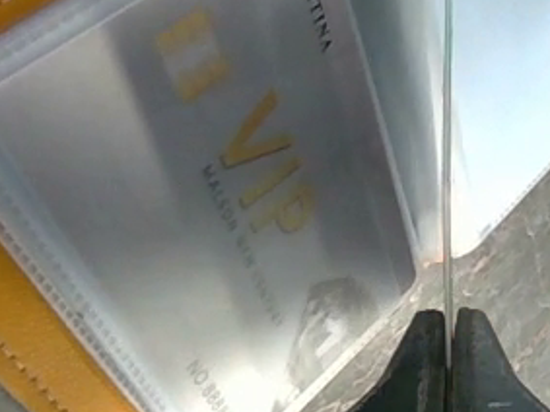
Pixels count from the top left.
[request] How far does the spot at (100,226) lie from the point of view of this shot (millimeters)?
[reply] Depth: 122 mm.
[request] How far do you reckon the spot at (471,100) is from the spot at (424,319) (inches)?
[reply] It comes to 2.1 in.
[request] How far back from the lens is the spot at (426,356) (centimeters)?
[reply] The spot at (426,356) sits about 11.3 cm away.
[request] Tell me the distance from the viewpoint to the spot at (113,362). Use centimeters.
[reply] I'd estimate 13.4 cm.
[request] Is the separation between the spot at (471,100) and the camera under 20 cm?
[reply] yep
